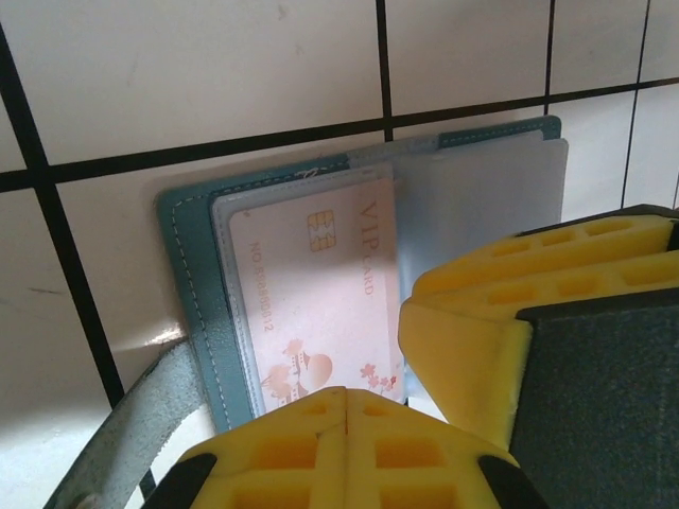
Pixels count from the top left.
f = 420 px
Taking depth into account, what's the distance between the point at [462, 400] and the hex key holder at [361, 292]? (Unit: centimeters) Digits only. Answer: can't see any hex key holder
What is the depth value of the point at [239, 486]? (Unit: centimeters) Digits only. Answer: 5.8
How far does the point at [98, 448] lie from the point of view of this shot? (Unit: centimeters) Digits only. Answer: 9.1
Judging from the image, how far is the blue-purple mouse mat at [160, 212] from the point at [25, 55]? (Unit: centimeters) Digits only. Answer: not found
